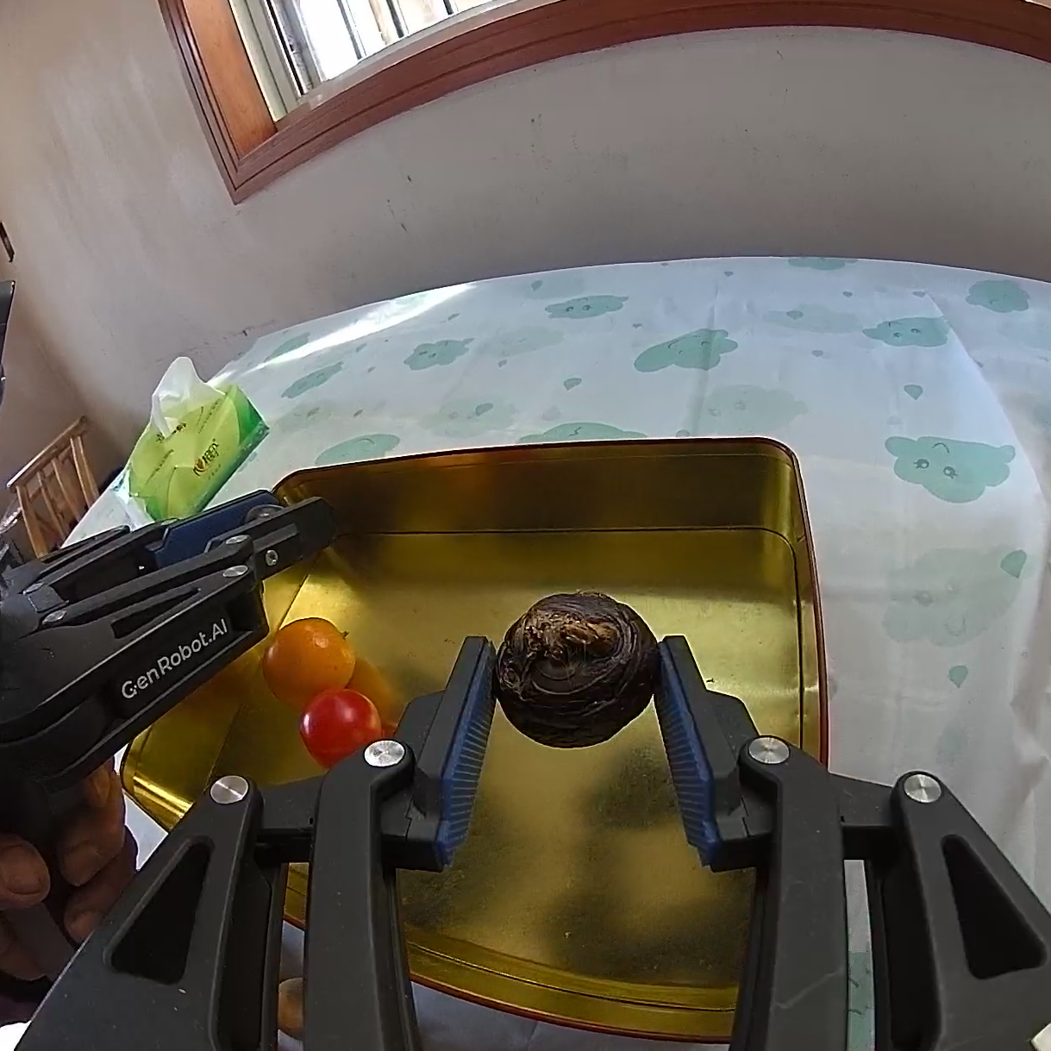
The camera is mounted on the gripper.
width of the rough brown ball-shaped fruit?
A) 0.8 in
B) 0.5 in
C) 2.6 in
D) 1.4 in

D

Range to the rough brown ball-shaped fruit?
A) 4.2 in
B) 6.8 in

A

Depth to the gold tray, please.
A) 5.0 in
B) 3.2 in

A

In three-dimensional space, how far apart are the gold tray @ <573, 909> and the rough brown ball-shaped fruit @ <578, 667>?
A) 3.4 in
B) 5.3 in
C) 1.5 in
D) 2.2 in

A

